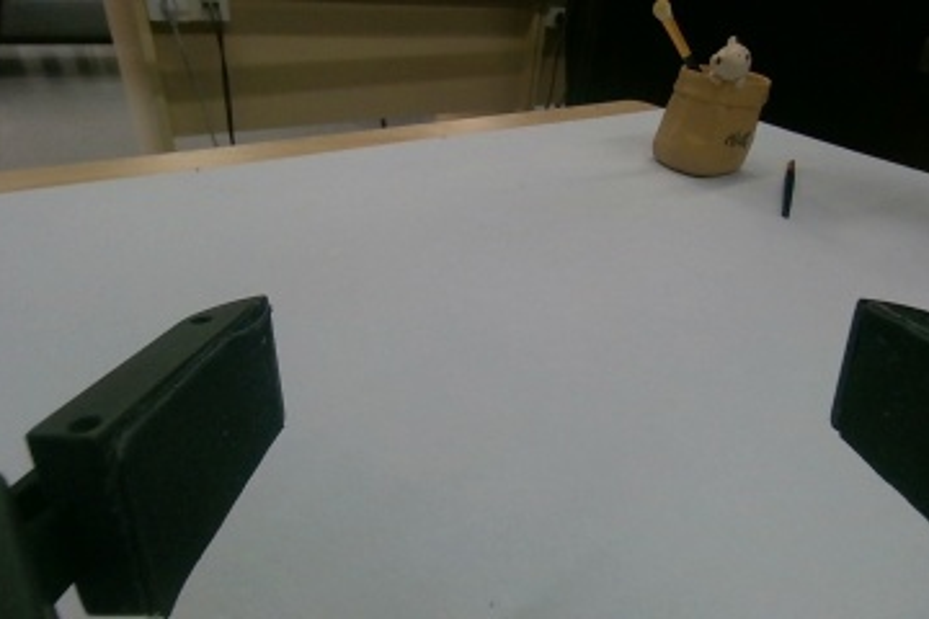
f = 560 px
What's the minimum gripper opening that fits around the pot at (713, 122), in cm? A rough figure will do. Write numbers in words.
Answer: eight centimetres
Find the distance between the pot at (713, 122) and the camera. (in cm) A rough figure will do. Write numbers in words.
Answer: forty-four centimetres
